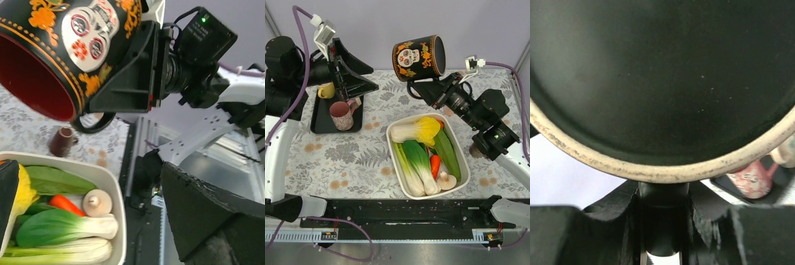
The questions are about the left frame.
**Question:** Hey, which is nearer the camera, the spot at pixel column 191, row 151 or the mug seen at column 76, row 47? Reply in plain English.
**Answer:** Comparing the spot at pixel column 191, row 151 with the mug seen at column 76, row 47, the nearer to the camera is the mug seen at column 76, row 47.

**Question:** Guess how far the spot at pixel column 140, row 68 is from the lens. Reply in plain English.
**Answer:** The camera sees the spot at pixel column 140, row 68 at a depth of 280 mm.

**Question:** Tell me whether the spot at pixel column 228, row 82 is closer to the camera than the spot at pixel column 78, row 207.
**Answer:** yes

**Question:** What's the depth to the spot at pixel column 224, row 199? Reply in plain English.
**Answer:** Relative to the camera, the spot at pixel column 224, row 199 sits at a depth of 91 mm.

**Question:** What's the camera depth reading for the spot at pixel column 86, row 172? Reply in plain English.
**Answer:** The spot at pixel column 86, row 172 is at a depth of 662 mm.

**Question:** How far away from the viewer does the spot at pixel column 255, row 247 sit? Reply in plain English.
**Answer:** The spot at pixel column 255, row 247 appears at a camera distance of 66 mm.

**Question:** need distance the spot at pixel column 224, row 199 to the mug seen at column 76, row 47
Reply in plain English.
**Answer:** The actual distance between the spot at pixel column 224, row 199 and the mug seen at column 76, row 47 is close to 134 mm.

